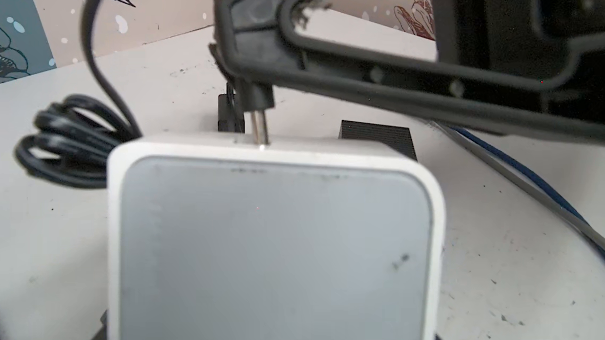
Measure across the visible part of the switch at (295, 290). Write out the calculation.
Actual span ~ 6.8 cm
Opposite edges: (107, 290), (439, 290)
Apparent span = 439 - 107 = 332 px
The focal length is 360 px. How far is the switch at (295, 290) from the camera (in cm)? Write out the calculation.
Distance = focal length * actual span / apparent span = 360 * 6.8 / 332 = 7.4 cm
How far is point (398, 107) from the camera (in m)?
0.07
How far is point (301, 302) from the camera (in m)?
0.07
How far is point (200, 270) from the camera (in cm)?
7.3
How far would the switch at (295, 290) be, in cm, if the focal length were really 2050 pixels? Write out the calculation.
Distance = focal length * actual span / apparent span = 2050 * 6.8 / 332 = 42.0 cm
